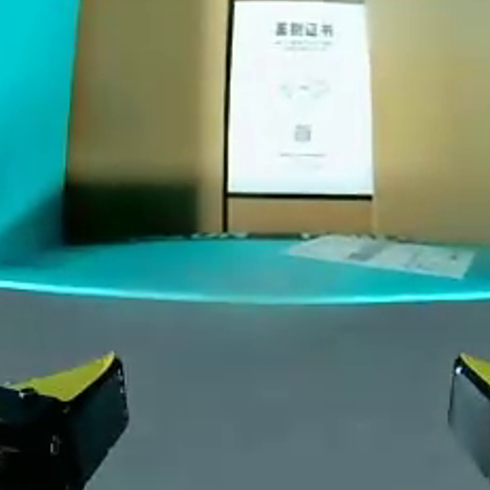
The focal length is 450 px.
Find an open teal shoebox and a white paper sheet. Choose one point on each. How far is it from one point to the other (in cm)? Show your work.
Open teal shoebox: at (17, 68), depth: about 25.3 cm
White paper sheet: at (294, 98), depth: about 34.5 cm
Difference in the image plane: about 19.0 cm
Depth difference = 34.5 - 25.3 = 9.2 cm
Total distance = sqrt(difference in the image plane^2 + depth difference^2) = sqrt(19.0^2 + 9.2^2) = 21.1 cm
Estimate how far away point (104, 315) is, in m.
0.349
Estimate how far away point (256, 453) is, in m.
0.352
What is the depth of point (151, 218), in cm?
34.3
